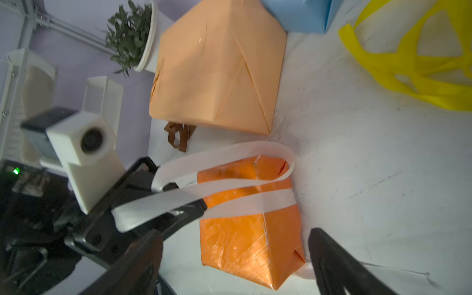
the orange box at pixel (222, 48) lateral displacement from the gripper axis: left by 1.5 centimetres
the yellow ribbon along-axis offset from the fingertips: 13.1 centimetres
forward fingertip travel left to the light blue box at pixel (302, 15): 20.5 centimetres
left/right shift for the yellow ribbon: right by 17.8 centimetres
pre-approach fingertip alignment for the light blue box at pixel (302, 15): right by 9.0 centimetres; up by 13.2 centimetres
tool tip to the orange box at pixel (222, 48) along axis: 15.8 centimetres
